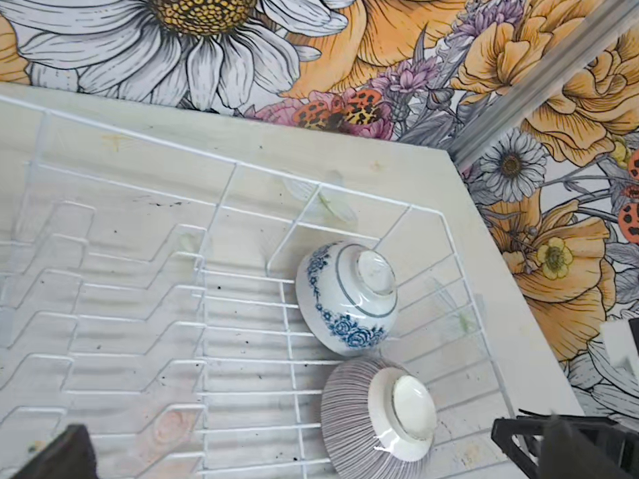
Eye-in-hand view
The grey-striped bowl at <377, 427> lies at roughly 379 millimetres from the camera.
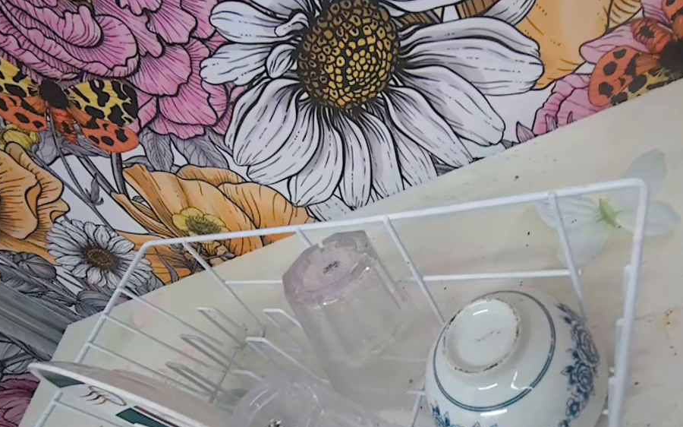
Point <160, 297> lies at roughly 716 millimetres from the camera.
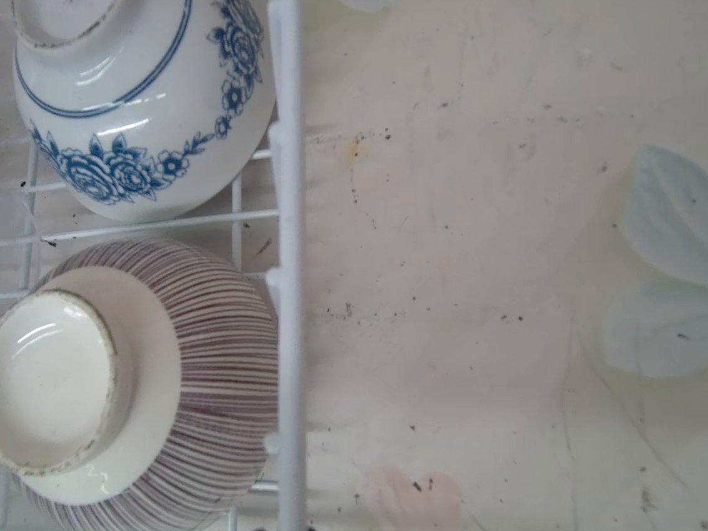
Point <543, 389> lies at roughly 173 millimetres from the camera.
